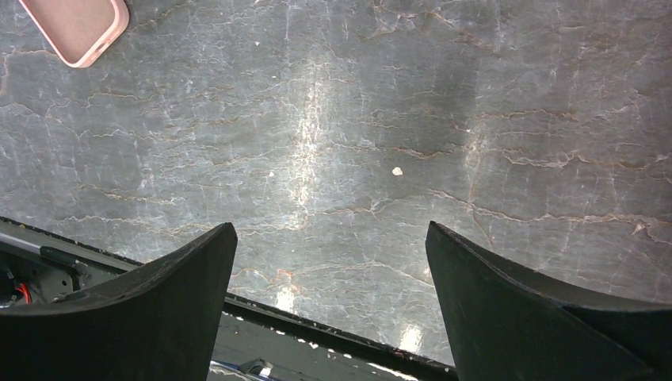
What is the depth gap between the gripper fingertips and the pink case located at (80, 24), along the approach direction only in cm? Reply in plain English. 20.0 cm or so.
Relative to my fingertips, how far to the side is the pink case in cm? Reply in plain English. Should be 20.3 cm left.
